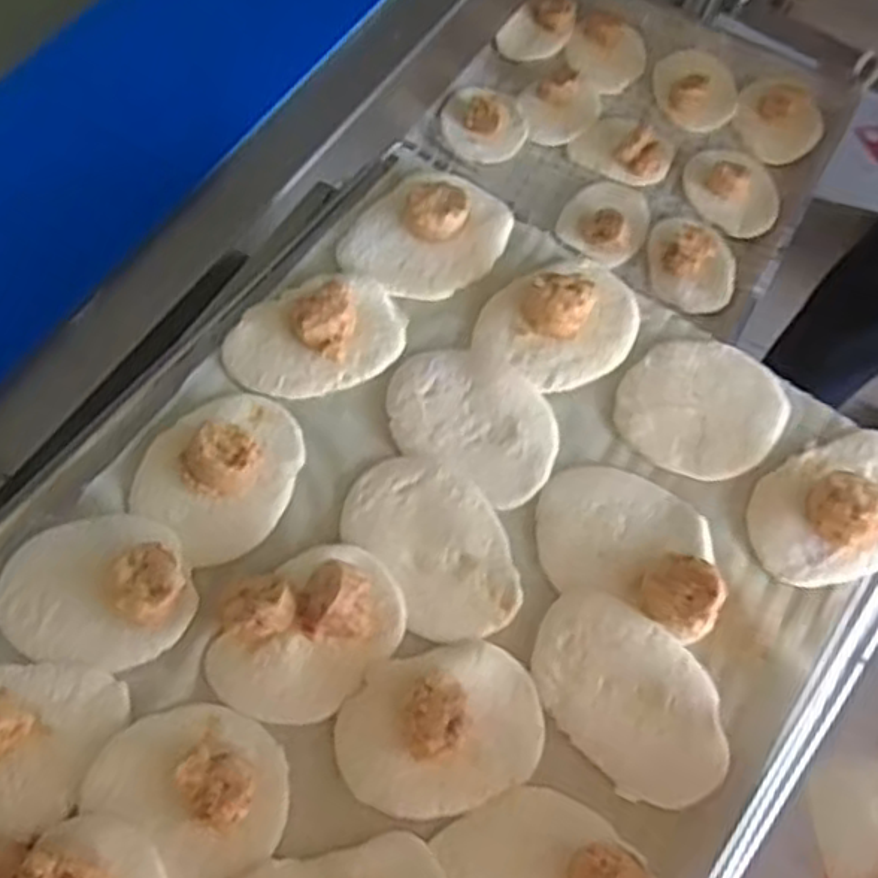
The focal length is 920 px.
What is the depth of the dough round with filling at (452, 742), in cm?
46.6
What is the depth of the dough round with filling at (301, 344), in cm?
56.0
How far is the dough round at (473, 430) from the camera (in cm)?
55.0
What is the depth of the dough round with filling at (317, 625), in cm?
47.8
